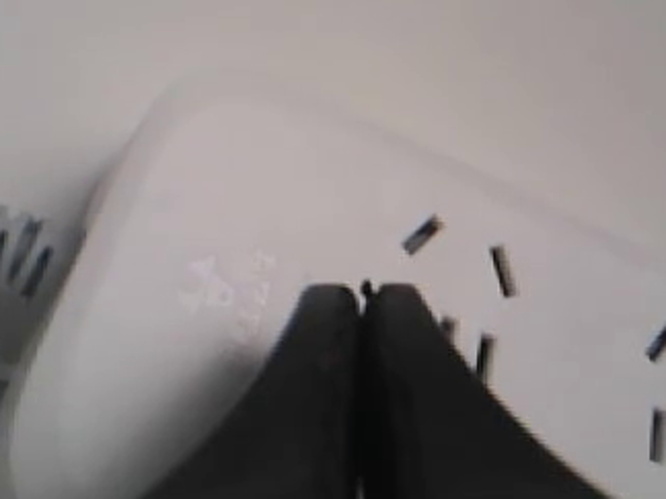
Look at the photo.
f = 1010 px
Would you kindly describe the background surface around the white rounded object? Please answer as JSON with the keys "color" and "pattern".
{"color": "pale cream", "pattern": "plain"}
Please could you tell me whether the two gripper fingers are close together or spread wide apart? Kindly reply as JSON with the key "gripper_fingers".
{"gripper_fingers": "close together"}
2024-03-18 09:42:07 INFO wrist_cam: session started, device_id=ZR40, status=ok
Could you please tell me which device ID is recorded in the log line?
The device ID recorded in the log line is ZR40.
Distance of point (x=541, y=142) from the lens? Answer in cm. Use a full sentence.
Point (x=541, y=142) appears at a camera distance of 20.4cm.
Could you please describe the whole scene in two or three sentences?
A white object with rounded corners and several short, dark, slot-like marks lies on a pale surface. Two dark gripper fingers reach over it from the bottom of the view, and part of another pale item with dark marks shows at the left edge. The picture is rather blurry.
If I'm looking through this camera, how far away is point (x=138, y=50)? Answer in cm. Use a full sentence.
The z-distance from the camera to point (x=138, y=50) is 17.3cm.
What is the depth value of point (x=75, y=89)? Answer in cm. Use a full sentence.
Point (x=75, y=89) has a depth from the camera of 16.6cm.
